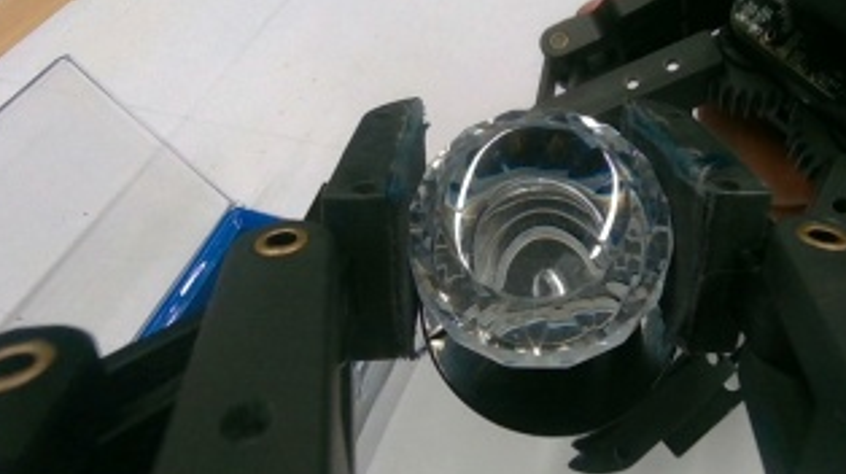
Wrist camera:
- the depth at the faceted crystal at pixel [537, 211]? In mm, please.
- 92 millimeters
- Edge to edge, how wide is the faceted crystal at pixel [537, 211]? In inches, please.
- 1.5 inches
